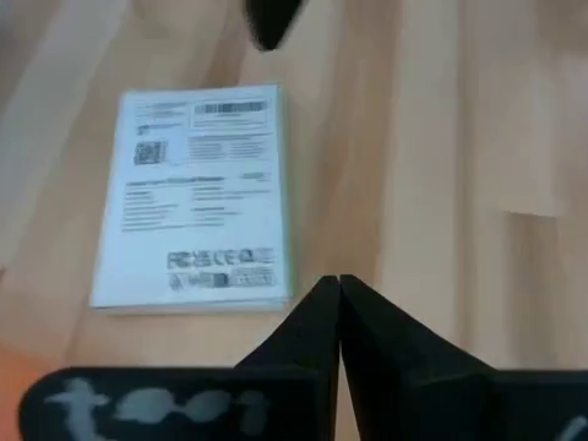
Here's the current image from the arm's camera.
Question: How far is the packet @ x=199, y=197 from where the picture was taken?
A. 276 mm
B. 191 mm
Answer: B

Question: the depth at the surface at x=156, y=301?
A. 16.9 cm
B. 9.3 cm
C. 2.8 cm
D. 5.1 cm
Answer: A

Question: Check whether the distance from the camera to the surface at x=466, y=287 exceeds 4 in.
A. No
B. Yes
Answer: B

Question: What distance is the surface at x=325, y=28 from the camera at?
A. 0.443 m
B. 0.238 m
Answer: B

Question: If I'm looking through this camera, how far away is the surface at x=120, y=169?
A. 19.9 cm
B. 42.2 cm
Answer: A

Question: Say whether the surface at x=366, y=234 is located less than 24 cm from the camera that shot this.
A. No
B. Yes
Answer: B

